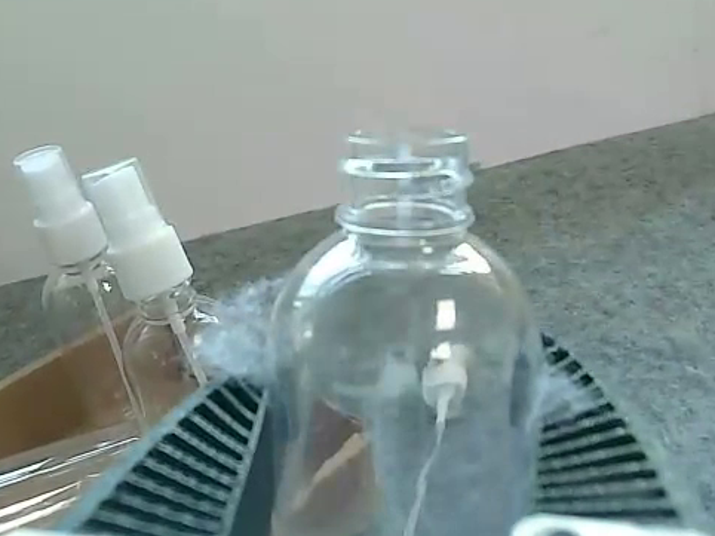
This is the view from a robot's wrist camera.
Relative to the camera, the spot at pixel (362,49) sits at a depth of 45 cm.
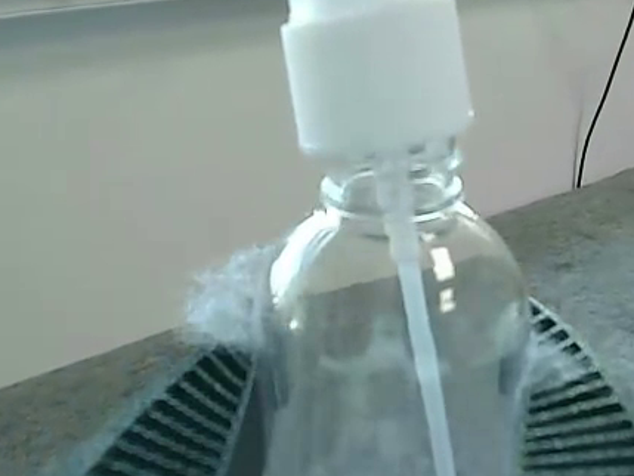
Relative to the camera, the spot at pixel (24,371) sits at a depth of 47 cm.
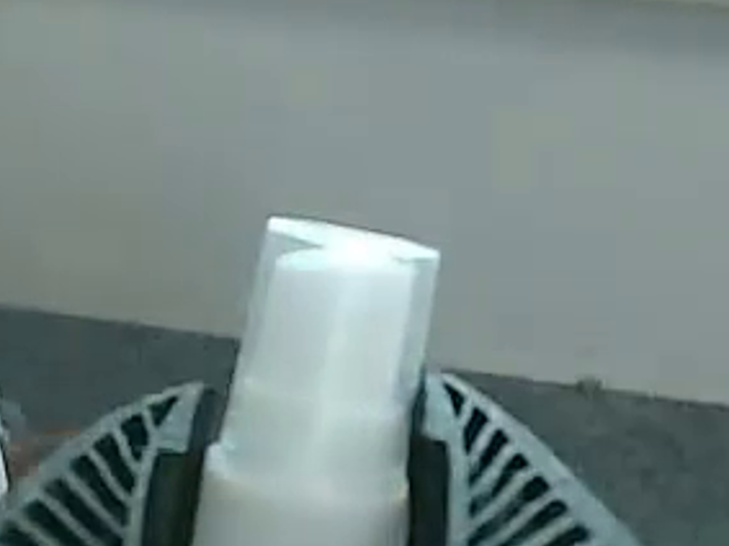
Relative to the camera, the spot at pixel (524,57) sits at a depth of 54 cm.
